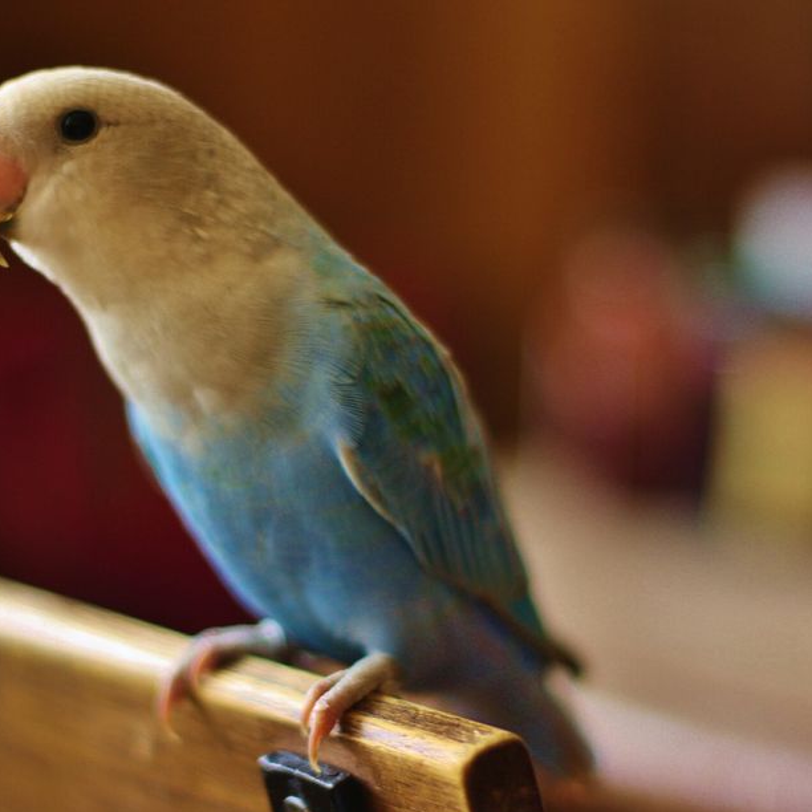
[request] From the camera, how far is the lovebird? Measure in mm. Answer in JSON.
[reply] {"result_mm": 315}
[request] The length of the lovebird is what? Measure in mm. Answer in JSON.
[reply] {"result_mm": 140}
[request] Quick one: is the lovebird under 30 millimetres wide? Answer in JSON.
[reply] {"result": false}
